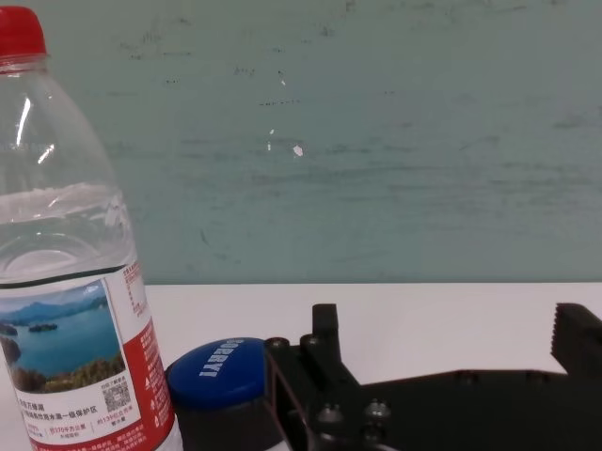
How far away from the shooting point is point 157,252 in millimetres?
574

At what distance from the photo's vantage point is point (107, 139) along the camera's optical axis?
54.4 cm

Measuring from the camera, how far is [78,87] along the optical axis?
534 mm

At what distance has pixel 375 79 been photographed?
460mm

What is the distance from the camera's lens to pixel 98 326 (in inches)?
9.05

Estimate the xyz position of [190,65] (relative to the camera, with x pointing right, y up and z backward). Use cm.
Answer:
(-10.3, 14.6, -49.7)

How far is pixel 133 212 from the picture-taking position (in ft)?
1.855

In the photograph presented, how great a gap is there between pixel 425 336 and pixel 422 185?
13.4 cm

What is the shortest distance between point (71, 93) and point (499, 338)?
1.420ft

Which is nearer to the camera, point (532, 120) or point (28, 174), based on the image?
point (28, 174)

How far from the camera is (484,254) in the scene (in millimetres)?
485

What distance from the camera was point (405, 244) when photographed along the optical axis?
0.501 meters

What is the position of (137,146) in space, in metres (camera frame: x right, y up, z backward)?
(-0.161, 0.082, -0.538)

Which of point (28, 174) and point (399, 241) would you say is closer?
point (28, 174)

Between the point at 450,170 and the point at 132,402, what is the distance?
1.050 ft

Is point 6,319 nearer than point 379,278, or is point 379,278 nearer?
point 6,319

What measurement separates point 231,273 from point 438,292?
0.659 ft

